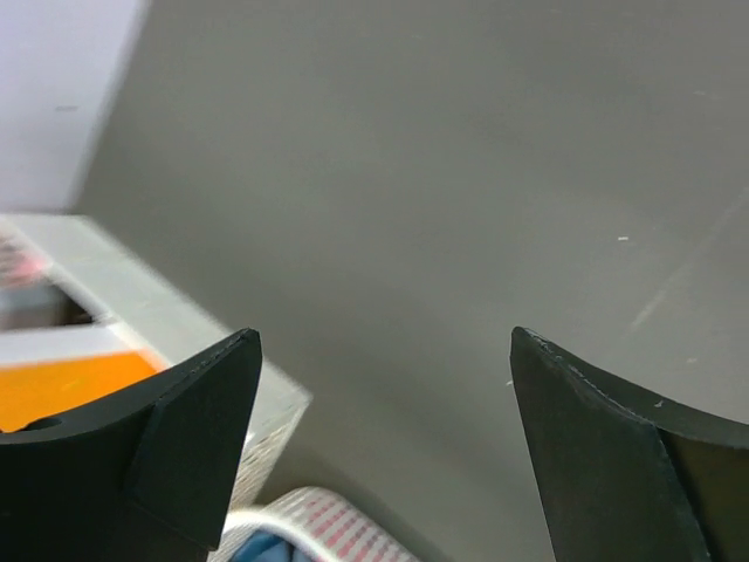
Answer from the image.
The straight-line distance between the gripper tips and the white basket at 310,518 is 26 centimetres.
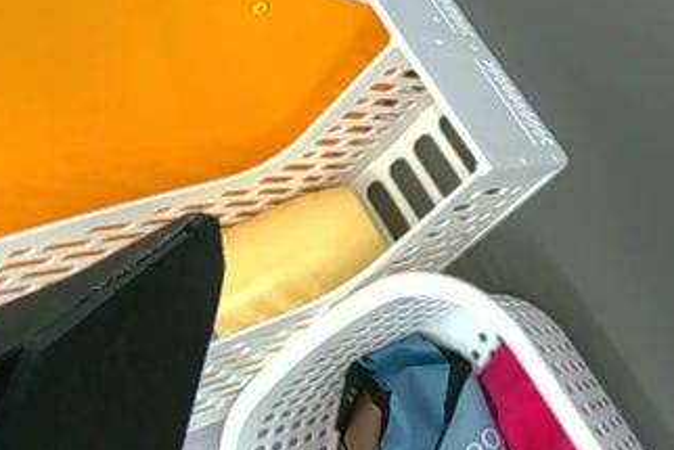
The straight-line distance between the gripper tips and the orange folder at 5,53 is 30 centimetres.
